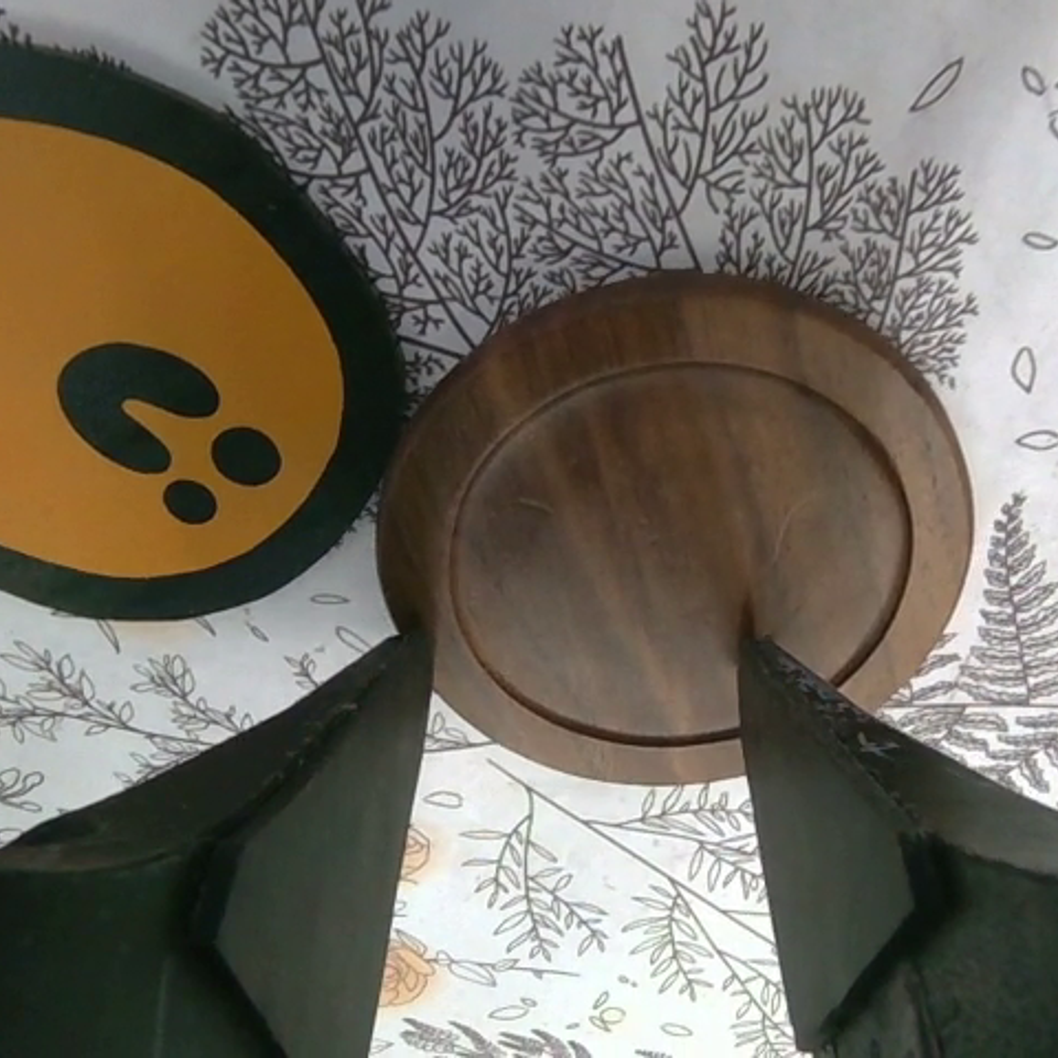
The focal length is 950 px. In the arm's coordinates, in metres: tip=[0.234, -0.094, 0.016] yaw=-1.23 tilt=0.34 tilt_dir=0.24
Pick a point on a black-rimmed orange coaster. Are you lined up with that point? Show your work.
Black-rimmed orange coaster: at (47, 318)
Spot straight below the gripper: (578, 649)
Error right in the image ≈ -0.071 m
Error up in the image ≈ 0.054 m
Image right, in the arm's axes = (cos(yaw), sin(yaw)) = (cos(-1.23), sin(-1.23)) = (0.334, -0.942)
Image up, in the arm's axes = (-sin(yaw), cos(yaw)) = (0.942, 0.334)
Move = error right × image right + error up × image up = -0.071 × (0.334, -0.942) + 0.054 × (0.942, 0.334) = (0.027, 0.085) m
New position = tip + move = (0.234, -0.094) + (0.027, 0.085) = (0.261, -0.009) m
Distance to move = √(0.027² + 0.085²) = 0.089 m
Lined up (within 0.02 m)? 0.089 ≥ 0.02, so no
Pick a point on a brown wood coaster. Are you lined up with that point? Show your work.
Brown wood coaster: at (675, 479)
Spot straight below the gripper: (578, 649)
Error right in the image ≈ 0.014 m
Error up in the image ≈ 0.030 m
Image right, in the arm's axes = (cos(yaw), sin(yaw)) = (cos(-1.23), sin(-1.23)) = (0.334, -0.942)
Image up, in the arm's axes = (-sin(yaw), cos(yaw)) = (0.942, 0.334)
Move = error right × image right + error up × image up = 0.014 × (0.334, -0.942) + 0.030 × (0.942, 0.334) = (0.033, -0.003) m
New position = tip + move = (0.234, -0.094) + (0.033, -0.003) = (0.267, -0.097) m
Distance to move = √(0.033² + (-0.003)²) = 0.033 m
Lined up (within 0.02 m)? 0.033 ≥ 0.02, so no
